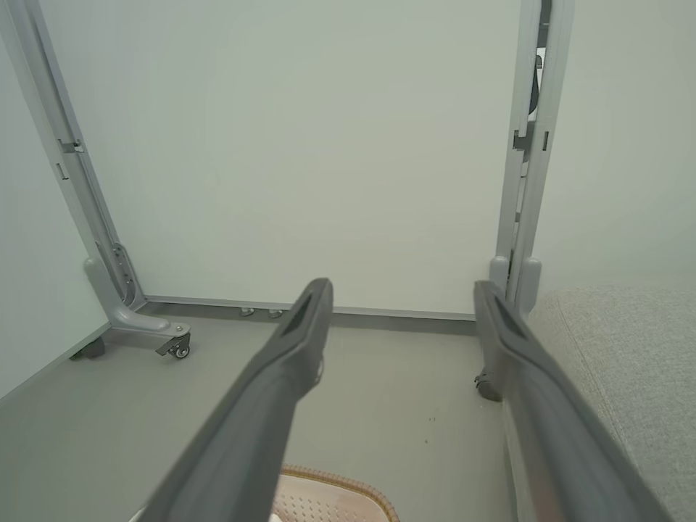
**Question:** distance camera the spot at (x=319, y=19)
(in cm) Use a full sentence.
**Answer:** In camera coordinates, the spot at (x=319, y=19) has a depth of 65cm.

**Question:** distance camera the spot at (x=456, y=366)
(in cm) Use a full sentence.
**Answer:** In camera coordinates, the spot at (x=456, y=366) has a depth of 78cm.

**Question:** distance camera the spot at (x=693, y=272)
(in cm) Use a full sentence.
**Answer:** In camera coordinates, the spot at (x=693, y=272) has a depth of 65cm.

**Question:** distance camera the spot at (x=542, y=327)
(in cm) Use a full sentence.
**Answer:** In camera coordinates, the spot at (x=542, y=327) has a depth of 43cm.

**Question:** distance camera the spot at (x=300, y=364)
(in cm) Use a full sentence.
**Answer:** In camera coordinates, the spot at (x=300, y=364) has a depth of 9cm.

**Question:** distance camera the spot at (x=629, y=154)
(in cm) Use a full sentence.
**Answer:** In camera coordinates, the spot at (x=629, y=154) has a depth of 60cm.

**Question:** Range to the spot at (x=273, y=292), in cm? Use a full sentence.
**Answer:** Seen from the camera, the spot at (x=273, y=292) lies at a depth of 94cm.

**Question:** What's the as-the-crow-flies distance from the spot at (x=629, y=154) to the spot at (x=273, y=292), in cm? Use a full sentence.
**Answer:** The spot at (x=629, y=154) and the spot at (x=273, y=292) are 84cm apart.

